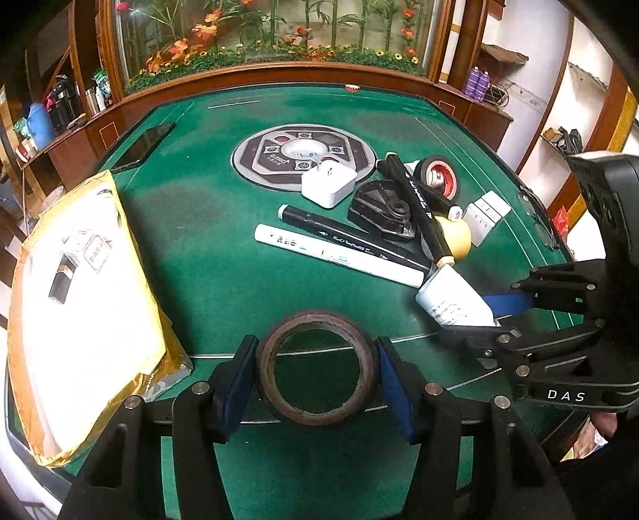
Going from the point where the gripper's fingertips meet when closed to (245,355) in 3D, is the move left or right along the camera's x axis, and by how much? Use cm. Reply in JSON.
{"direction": "left", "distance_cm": 2.9}

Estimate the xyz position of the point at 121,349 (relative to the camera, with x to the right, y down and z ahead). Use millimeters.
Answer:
(-151, 56, 140)

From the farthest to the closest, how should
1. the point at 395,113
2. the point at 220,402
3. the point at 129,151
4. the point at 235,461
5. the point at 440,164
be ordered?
the point at 395,113
the point at 129,151
the point at 440,164
the point at 235,461
the point at 220,402

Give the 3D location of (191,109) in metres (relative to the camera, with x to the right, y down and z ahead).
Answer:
(-0.291, -0.389, 0.421)

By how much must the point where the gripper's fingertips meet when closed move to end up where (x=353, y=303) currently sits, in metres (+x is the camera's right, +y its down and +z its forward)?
(0.028, -0.014, 0.050)

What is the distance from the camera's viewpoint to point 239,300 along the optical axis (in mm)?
176

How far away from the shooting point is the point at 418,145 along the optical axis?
341mm

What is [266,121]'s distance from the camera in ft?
1.168

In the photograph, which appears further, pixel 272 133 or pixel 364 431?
pixel 272 133

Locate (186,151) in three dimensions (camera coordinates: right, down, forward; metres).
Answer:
(-0.195, -0.187, 0.299)

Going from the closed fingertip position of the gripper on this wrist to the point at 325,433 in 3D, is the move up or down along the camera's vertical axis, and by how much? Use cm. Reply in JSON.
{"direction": "down", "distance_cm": 6.2}

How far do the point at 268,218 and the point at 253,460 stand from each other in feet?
0.654

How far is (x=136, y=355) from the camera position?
14.0 centimetres

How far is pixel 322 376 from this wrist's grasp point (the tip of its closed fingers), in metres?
0.036

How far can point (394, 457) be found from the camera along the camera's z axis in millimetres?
120

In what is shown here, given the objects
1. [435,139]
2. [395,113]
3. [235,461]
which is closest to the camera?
[235,461]

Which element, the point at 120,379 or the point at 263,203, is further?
the point at 263,203

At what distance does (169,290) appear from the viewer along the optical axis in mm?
176

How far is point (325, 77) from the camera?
0.941 metres

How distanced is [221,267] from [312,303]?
81 mm

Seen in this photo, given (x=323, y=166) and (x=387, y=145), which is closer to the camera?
(x=323, y=166)

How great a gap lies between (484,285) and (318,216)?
6.77 inches

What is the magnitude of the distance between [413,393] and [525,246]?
0.306 meters

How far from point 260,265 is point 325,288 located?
5.6 cm

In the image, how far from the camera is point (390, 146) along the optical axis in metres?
0.326

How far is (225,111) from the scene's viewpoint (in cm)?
39.2

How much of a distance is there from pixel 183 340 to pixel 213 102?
21.92 inches
